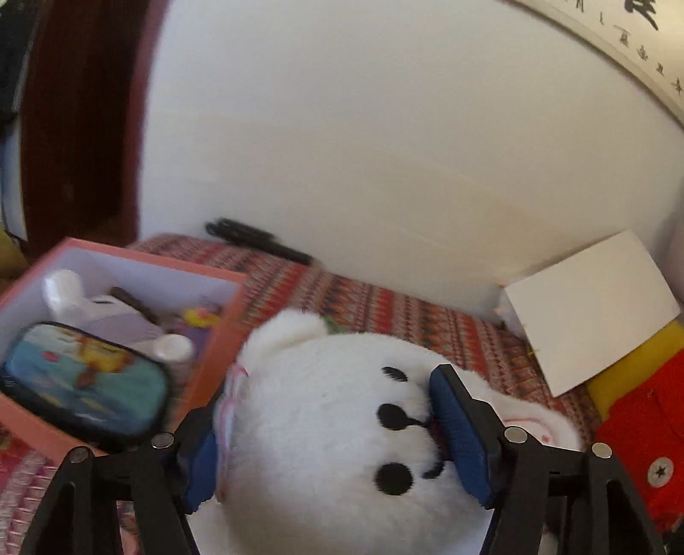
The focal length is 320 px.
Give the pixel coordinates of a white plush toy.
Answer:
(325, 410)

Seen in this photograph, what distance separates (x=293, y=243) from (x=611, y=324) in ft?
2.814

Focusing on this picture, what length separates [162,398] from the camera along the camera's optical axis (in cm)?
25.6

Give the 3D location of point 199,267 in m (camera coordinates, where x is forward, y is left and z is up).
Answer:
(0.445, 0.211, 0.029)

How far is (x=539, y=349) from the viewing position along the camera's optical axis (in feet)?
2.066

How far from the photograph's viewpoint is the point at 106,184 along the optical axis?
4.675ft

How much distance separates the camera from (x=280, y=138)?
701 millimetres

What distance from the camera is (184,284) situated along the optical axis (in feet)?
1.475

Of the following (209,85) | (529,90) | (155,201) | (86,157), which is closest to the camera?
(529,90)

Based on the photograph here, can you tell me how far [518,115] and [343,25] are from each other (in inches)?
17.80

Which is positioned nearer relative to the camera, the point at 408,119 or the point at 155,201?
the point at 408,119

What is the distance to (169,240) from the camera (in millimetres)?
696

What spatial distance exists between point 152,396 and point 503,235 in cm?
80.1

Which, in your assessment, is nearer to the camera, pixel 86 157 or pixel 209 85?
pixel 209 85

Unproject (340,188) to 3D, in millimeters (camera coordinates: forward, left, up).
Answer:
(745, 0, 236)

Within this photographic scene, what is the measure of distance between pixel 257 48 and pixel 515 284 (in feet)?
2.875

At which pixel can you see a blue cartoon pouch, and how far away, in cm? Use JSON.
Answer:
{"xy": [85, 379], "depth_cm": 23.0}

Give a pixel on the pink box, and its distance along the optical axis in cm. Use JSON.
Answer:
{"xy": [233, 316], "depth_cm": 37.5}

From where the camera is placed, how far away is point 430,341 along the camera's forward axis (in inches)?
23.80

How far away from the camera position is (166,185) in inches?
31.39

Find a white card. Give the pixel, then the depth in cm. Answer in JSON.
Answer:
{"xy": [590, 308], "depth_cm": 60.7}
